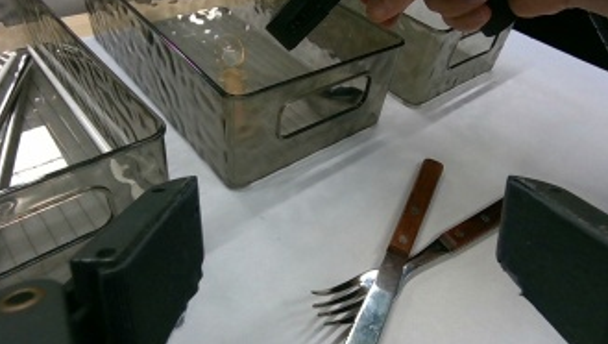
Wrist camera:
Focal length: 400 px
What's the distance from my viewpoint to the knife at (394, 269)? Somewhere near 233 millimetres.
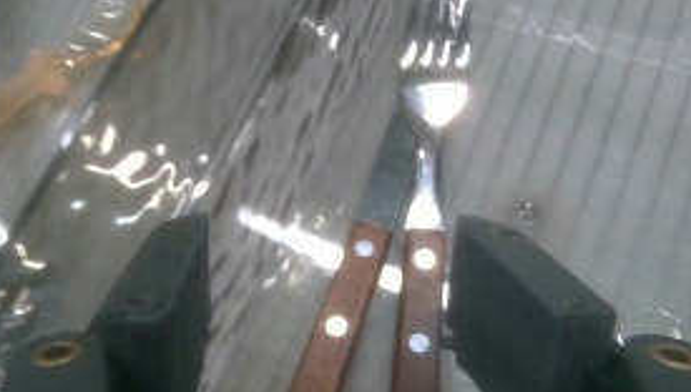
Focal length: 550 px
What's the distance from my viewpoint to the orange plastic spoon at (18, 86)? Somewhere near 215 millimetres.
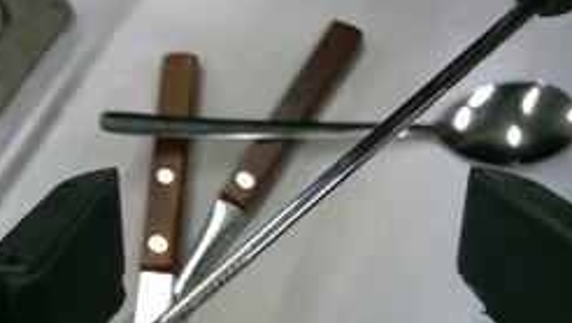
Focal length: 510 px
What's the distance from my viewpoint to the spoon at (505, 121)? Somewhere near 201 millimetres.
